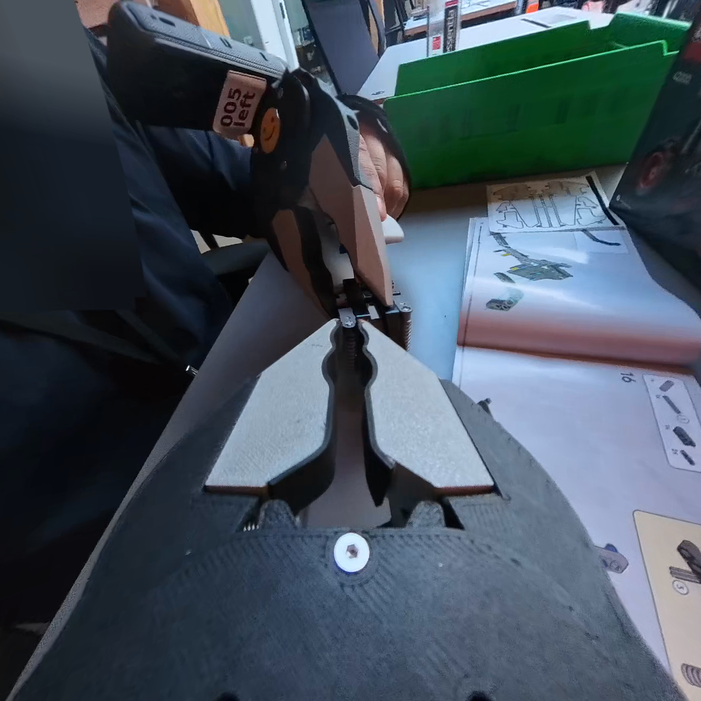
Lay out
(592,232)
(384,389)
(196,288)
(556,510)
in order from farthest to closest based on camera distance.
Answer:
(196,288) > (592,232) > (384,389) > (556,510)

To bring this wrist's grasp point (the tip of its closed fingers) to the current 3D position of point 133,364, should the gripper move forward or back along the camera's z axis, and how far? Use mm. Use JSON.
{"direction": "forward", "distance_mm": 105}

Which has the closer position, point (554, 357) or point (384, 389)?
point (384, 389)

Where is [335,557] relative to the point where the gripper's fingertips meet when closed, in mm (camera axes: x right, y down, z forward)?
(-2, 49, -103)

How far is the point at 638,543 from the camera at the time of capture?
0.128 metres

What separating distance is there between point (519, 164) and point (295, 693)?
46.3 centimetres

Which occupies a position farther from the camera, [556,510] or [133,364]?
[133,364]

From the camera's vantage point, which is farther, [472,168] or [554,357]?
[472,168]

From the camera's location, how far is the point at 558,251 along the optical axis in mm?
259

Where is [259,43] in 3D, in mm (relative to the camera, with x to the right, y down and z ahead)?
(-1095, -3669, 3520)

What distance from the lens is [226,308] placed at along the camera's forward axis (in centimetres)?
37.8

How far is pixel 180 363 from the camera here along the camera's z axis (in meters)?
0.284

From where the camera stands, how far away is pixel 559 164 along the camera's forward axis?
34.6cm

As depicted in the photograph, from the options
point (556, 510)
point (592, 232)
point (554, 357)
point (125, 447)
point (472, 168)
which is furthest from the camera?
point (472, 168)

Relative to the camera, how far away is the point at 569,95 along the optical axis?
0.962ft

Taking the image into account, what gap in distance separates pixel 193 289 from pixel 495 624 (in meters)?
0.360

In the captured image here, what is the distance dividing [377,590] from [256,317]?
26.8 centimetres

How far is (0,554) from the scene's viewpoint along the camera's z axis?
195mm

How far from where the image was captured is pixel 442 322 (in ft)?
0.773

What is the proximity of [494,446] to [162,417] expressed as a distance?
11.49 inches

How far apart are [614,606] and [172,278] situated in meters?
0.359

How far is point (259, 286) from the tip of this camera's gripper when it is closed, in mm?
201

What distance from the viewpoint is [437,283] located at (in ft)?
0.875

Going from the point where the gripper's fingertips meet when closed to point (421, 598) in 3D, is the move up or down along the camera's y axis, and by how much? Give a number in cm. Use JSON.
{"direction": "down", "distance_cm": 5.2}

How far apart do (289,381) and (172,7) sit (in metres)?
1.114

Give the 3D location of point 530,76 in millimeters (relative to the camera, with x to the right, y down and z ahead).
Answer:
(175, -266, 286)

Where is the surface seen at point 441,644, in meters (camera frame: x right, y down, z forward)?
(0.013, 0.040, 0.041)
